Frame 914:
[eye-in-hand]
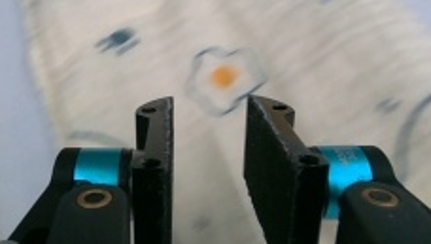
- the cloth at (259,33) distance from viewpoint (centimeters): 17.2
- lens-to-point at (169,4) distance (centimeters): 18.4
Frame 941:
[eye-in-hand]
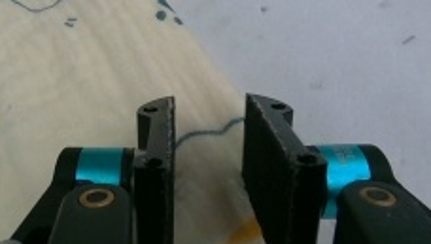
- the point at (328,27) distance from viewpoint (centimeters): 13.2
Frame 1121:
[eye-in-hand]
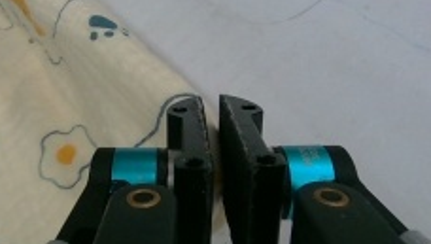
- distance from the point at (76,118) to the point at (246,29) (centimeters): 8.7
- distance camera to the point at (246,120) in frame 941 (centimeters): 9.6
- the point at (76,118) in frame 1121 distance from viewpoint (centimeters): 18.0
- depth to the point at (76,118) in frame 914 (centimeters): 15.6
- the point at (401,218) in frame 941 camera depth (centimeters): 6.5
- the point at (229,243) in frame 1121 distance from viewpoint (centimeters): 13.4
